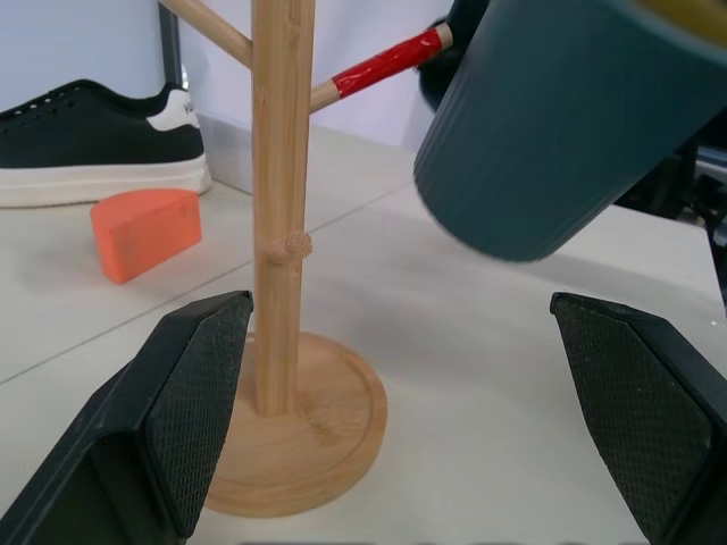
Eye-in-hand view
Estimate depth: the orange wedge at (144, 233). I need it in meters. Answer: 0.356 m
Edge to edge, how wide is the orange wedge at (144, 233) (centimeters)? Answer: 6.5 cm
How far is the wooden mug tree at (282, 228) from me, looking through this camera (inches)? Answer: 7.2 in
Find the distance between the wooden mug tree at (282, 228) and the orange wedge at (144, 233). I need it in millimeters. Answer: 225 mm
